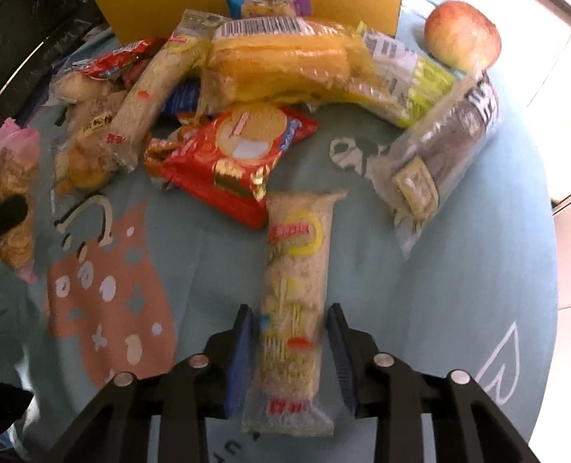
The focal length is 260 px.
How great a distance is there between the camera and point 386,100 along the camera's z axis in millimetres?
141

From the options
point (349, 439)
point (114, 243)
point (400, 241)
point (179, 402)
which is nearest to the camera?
point (179, 402)

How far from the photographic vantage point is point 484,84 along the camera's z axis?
119mm

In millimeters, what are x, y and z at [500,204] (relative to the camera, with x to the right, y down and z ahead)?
(143, -21, 129)

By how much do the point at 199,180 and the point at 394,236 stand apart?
0.111 metres

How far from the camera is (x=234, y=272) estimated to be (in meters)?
0.140

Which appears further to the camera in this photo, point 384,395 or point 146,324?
point 146,324

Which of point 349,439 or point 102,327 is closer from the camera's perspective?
point 349,439

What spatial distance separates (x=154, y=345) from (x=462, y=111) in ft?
0.744

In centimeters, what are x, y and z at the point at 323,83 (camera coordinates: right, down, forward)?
(1.9, -7.8, 12.0)

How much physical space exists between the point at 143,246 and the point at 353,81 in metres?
0.163

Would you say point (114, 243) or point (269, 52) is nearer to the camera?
point (269, 52)

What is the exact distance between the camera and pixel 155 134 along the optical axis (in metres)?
0.182

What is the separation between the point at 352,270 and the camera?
13.1 cm

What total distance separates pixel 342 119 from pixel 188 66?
11.5 cm

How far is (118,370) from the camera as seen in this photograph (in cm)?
12.5

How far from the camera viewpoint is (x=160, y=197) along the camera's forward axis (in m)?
0.164

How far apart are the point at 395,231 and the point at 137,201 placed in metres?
0.171

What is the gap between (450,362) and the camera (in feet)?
0.339

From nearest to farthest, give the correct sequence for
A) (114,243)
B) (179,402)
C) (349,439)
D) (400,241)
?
1. (179,402)
2. (349,439)
3. (400,241)
4. (114,243)

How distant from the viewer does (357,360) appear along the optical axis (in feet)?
0.246

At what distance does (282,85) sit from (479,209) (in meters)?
0.139

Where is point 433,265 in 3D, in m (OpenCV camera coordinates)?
(0.080, 0.018, 0.125)
